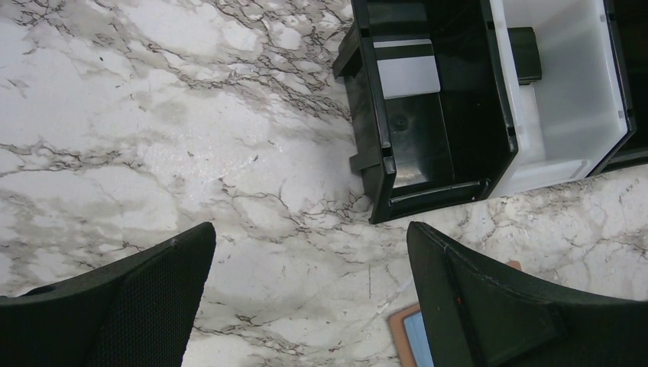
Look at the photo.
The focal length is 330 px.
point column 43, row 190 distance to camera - 257 millimetres
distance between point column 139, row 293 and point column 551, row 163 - 368 millimetres
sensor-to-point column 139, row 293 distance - 87 millimetres
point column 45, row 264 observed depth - 255 millimetres
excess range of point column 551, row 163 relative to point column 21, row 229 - 75 millimetres
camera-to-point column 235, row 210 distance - 290 millimetres
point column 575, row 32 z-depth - 314 millimetres
